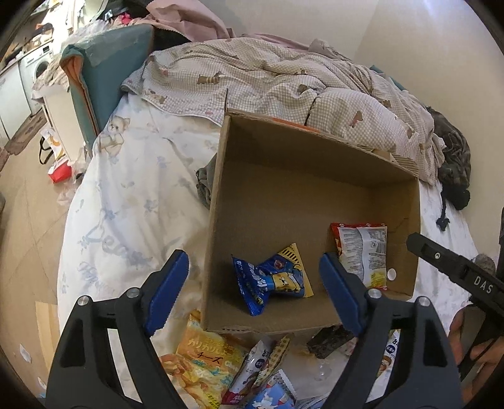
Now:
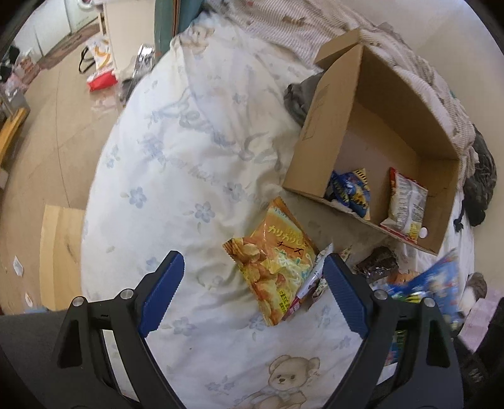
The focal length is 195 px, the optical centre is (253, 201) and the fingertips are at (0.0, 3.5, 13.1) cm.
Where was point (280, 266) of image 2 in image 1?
[198, 377]
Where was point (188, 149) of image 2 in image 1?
[112, 277]
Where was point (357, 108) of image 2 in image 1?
[269, 174]
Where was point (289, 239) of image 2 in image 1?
[210, 349]
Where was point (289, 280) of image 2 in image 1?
[211, 386]
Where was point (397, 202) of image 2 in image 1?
[346, 262]
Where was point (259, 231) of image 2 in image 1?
[182, 344]
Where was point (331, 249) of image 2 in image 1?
[261, 345]
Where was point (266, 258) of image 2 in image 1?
[185, 371]
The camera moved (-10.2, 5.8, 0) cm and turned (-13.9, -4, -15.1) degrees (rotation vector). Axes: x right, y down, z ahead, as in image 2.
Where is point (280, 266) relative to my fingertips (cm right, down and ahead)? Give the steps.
Match in image 1: (198, 377)
Lens distortion: too large to triangulate
Depth: about 16.0 cm
Right of the camera: about 2.3 cm
Down from the camera: about 5.6 cm
Offset = (right, down, depth) - fingertips = (2.3, 5.6, 16.0) - (0.0, 3.5, 13.1) = (2.3, 2.1, 2.9) cm
If I closed now, would that point be between the fingertips? no
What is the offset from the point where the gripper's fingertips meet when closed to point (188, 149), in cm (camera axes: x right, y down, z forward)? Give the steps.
Match in image 1: (112, 277)
Lens distortion: too large to triangulate
Depth: about 21.1 cm
Right of the camera: about -7.5 cm
Down from the camera: about -6.0 cm
Offset = (right, down, depth) - fingertips = (-7.5, -6.0, 21.1) - (0.0, 3.5, 13.1) = (-7.5, -9.5, 8.0) cm
If I closed now, would that point be between the fingertips? no
